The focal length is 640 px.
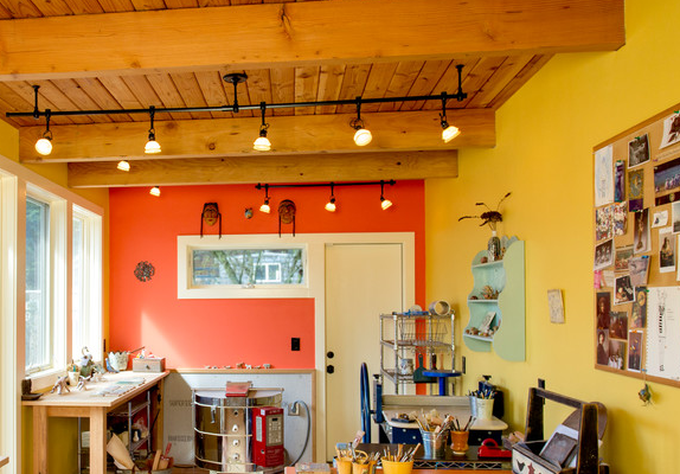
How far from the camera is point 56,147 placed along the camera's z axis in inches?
154

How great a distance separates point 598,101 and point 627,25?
11.6 inches

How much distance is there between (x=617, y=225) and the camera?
248 centimetres

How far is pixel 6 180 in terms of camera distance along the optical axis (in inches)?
148

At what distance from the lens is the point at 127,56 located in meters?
2.47

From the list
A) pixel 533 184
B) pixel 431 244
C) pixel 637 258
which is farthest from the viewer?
pixel 431 244

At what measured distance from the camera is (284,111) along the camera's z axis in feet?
12.8

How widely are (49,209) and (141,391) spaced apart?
5.11 feet

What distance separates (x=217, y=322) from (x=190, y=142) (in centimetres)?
220

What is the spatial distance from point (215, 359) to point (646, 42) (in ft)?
13.7

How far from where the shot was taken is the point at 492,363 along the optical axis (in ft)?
13.6

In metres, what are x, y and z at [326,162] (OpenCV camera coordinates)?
(-0.12, -0.54, 4.82)

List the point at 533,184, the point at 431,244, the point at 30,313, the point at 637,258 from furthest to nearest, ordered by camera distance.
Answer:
the point at 431,244
the point at 30,313
the point at 533,184
the point at 637,258

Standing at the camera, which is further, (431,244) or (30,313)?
(431,244)

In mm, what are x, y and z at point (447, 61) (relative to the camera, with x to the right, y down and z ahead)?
(479, -809, 3140)

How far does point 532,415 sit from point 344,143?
5.99 feet

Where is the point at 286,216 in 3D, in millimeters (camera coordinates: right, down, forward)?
(-487, -178, 5639)

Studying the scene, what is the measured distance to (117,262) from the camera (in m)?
5.58

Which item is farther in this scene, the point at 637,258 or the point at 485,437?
the point at 485,437

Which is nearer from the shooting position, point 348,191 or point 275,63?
point 275,63

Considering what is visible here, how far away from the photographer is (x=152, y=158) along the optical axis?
13.6ft

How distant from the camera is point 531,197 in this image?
11.2ft

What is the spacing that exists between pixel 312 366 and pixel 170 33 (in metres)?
3.68
